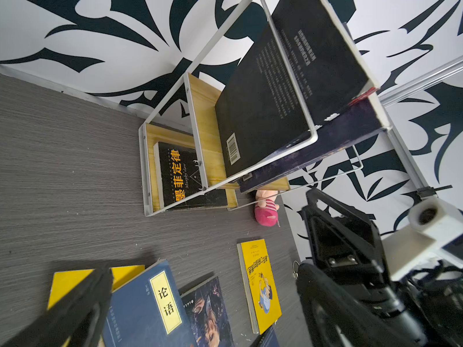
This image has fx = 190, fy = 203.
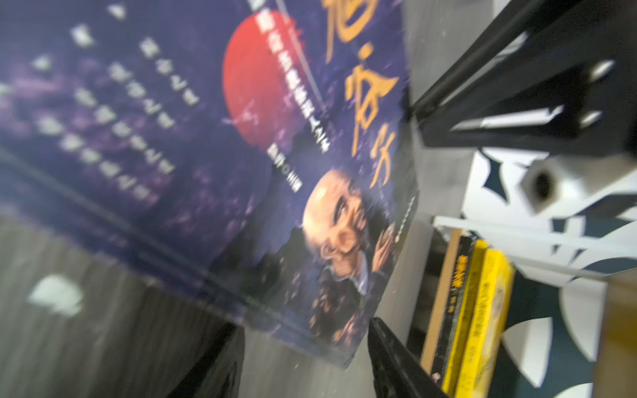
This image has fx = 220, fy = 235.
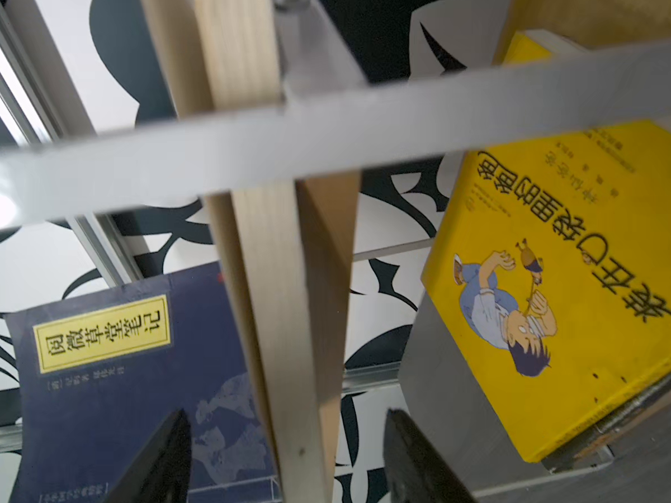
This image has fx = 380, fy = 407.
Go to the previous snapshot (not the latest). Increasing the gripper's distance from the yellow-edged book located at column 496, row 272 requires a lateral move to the left.
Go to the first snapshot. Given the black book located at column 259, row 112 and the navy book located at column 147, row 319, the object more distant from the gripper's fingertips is the navy book.
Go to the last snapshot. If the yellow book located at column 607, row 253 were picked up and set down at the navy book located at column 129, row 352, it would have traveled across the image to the left.
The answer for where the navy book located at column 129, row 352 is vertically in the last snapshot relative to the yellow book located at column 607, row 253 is down.
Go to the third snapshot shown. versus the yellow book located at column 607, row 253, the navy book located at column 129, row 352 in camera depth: farther
